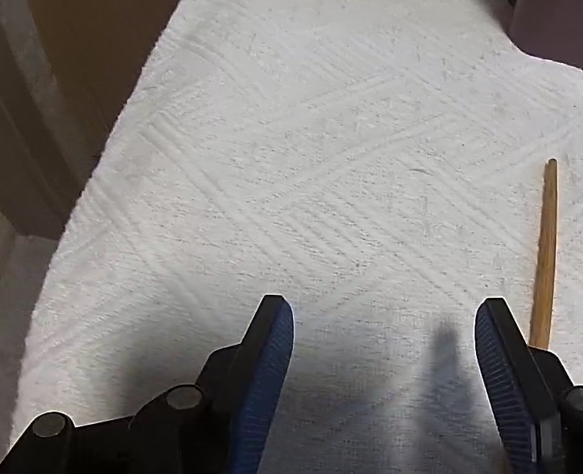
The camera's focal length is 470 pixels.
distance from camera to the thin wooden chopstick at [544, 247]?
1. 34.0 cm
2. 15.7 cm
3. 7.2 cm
2.
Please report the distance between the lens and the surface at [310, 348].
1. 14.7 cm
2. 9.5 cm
1.
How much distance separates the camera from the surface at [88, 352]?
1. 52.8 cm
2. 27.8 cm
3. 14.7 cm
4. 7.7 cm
3.
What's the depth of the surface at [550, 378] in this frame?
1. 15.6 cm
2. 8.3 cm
2.
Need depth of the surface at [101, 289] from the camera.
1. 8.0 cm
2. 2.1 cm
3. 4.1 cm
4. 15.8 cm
4.
